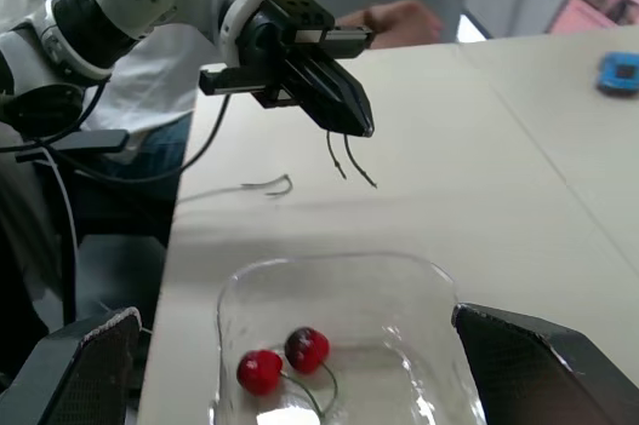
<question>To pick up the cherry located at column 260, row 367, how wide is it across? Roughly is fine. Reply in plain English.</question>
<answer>The estimated width of the cherry located at column 260, row 367 is 3 cm.</answer>
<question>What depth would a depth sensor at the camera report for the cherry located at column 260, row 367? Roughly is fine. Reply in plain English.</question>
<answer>The cherry located at column 260, row 367 has a depth from the camera of 32 cm.</answer>
